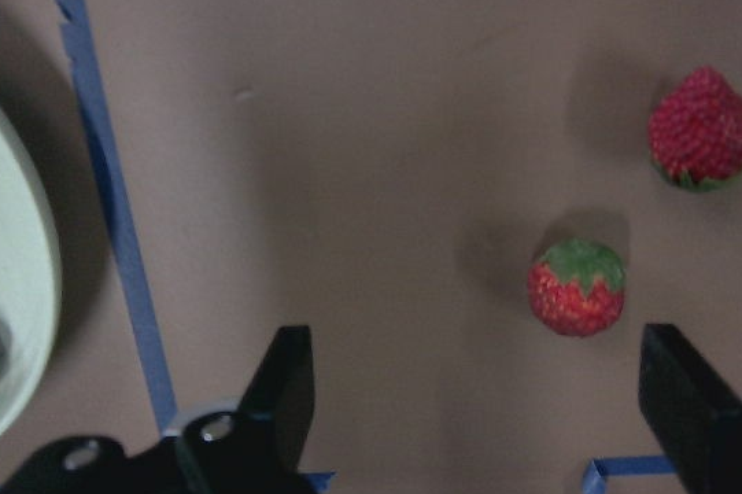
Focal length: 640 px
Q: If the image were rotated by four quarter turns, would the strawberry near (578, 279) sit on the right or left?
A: Right.
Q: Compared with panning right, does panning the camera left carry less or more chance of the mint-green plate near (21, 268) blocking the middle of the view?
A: More.
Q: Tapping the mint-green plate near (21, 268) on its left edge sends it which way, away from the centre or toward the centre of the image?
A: Toward the centre.
